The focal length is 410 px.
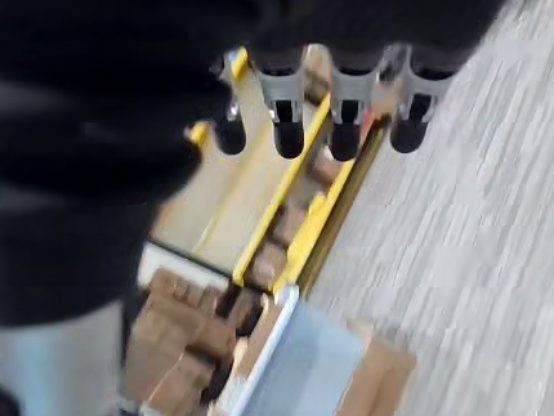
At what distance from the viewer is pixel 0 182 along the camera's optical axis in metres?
0.07

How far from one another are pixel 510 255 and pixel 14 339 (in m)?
1.35

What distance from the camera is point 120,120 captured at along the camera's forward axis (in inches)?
2.91

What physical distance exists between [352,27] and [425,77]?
0.06 m

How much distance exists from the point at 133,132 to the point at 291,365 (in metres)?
1.33

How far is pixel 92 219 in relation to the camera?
0.264ft

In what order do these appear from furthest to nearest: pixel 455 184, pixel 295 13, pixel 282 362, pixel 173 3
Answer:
pixel 455 184 → pixel 282 362 → pixel 295 13 → pixel 173 3

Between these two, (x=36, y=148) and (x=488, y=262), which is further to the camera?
(x=488, y=262)

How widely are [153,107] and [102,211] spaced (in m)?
0.02

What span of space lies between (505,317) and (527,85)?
99.2 cm

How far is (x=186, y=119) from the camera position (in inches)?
3.25

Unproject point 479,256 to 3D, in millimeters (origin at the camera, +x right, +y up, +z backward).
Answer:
(693, -167, -1367)

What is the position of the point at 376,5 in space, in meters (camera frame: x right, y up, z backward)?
(0.023, 0.046, -0.092)

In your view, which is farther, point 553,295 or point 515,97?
point 515,97

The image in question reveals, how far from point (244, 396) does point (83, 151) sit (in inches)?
51.17

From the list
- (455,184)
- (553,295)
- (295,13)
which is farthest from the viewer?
(455,184)

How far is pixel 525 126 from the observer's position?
146.5 centimetres

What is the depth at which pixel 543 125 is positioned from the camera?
1.36 meters

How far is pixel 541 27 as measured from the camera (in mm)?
1693

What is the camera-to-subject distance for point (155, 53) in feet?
0.23

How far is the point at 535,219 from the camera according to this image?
117.4cm

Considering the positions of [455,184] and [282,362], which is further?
[455,184]

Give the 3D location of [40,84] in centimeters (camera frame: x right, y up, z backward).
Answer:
(-3.7, 2.0, -6.6)
